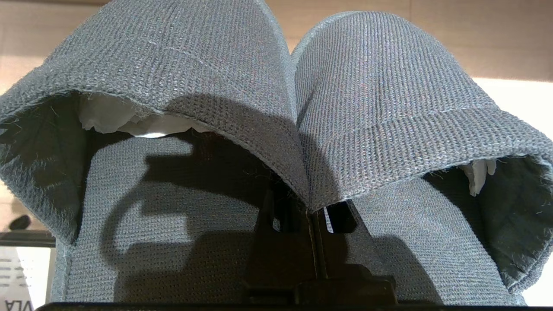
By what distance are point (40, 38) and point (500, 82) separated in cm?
99.3

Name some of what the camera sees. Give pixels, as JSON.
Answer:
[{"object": "slippers", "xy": [208, 56]}]

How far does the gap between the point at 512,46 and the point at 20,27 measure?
1064mm

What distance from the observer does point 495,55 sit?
1.952 feet

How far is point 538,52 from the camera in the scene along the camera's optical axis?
1.950 ft

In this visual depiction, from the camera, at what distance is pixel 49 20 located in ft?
1.978

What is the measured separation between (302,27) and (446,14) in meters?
0.315

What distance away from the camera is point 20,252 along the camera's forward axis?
32.6cm

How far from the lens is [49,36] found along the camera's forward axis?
0.601m

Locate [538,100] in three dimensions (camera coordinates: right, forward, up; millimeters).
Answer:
(551, 588, 117)

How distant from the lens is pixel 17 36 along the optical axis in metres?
0.600

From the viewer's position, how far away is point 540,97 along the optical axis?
23.15 inches

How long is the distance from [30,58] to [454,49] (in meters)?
0.912

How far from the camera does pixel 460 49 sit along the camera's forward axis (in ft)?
1.957

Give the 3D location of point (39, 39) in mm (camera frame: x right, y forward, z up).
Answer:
(-517, 600, 252)
